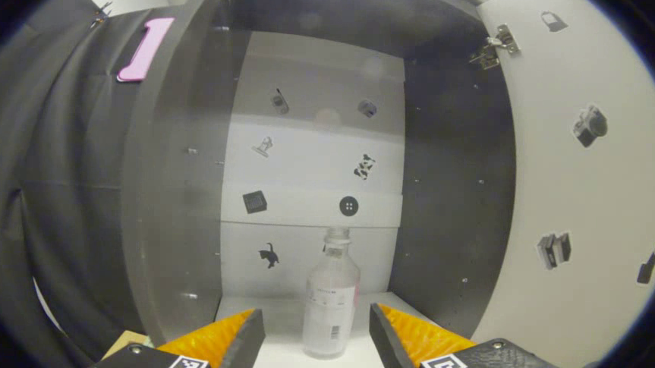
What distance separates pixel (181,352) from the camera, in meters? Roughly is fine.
In camera coordinates, pixel (181,352) has a depth of 0.07 meters.
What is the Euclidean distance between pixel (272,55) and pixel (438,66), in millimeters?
Pixel (272,55) and pixel (438,66) are 345 millimeters apart.
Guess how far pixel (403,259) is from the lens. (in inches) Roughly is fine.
From the lens, pixel (403,259) is about 19 inches away.
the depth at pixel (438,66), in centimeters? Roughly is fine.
Looking through the camera, pixel (438,66) is about 39 centimeters away.
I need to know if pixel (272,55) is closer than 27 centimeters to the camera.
no
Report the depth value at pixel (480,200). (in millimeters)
Seen from the camera, pixel (480,200) lies at a depth of 300 millimeters.
